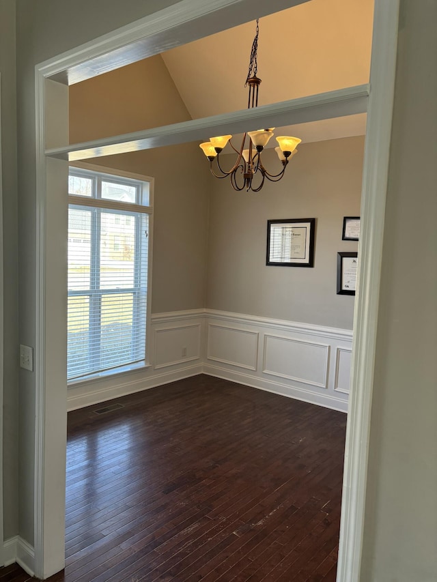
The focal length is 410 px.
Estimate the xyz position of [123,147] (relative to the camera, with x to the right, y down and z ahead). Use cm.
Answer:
(-39, -59, 169)

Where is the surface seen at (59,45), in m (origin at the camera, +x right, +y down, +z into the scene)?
(-0.70, -1.08, 1.81)

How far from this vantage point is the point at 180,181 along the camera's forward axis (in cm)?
511

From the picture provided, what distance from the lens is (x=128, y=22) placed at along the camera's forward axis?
151cm

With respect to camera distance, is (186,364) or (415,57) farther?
(186,364)

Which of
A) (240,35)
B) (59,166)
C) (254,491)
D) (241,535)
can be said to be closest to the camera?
(59,166)

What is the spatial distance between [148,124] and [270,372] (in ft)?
10.5

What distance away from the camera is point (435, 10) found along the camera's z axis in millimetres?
941

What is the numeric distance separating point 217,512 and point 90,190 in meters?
3.14

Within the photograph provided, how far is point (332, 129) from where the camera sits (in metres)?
4.33

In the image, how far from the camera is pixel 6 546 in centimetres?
214

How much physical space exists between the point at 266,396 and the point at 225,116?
403 centimetres

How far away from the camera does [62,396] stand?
209 cm

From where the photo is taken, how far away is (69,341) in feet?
13.3

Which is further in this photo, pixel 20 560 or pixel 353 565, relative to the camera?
pixel 20 560

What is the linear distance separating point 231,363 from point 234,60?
3.51m

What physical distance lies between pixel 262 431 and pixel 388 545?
292cm

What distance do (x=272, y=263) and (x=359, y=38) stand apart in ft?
7.82

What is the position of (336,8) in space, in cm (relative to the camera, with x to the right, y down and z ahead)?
(96, -228, 334)

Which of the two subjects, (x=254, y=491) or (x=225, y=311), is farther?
(x=225, y=311)

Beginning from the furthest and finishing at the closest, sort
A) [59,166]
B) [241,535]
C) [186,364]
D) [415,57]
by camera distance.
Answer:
[186,364], [241,535], [59,166], [415,57]

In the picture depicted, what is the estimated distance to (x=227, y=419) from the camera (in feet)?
13.5

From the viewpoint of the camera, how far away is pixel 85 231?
4.12 metres
